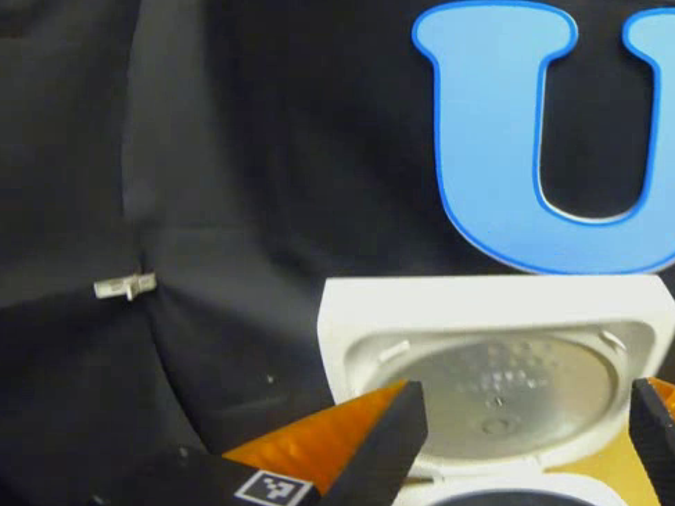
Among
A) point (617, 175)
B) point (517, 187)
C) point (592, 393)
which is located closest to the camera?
point (592, 393)

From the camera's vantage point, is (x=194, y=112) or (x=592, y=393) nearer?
(x=592, y=393)

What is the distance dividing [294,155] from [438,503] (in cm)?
46.9

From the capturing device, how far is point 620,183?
13.34 inches

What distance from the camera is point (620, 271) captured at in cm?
37.5

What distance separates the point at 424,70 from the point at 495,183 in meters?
0.150

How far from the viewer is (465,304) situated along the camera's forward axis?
0.753 feet

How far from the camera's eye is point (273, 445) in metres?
0.117

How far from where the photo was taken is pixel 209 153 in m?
0.626

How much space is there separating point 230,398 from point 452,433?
1.748ft

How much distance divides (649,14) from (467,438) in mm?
430

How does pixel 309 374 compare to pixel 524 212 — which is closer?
pixel 524 212

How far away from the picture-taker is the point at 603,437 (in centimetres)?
30.4

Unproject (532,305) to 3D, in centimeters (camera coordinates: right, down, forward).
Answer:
(10.4, 3.5, 22.4)

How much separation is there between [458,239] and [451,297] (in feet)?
0.844

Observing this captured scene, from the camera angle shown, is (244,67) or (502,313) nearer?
(502,313)

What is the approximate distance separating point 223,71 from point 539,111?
0.436m

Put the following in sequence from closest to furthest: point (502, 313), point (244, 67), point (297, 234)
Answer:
1. point (502, 313)
2. point (244, 67)
3. point (297, 234)

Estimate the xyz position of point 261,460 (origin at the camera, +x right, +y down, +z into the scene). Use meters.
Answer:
(-0.027, 0.062, 0.109)

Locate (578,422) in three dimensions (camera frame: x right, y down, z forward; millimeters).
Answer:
(173, 162, 296)

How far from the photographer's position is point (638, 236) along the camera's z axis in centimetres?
34.9

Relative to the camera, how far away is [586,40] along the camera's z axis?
0.973 feet

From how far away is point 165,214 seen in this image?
65.5 cm
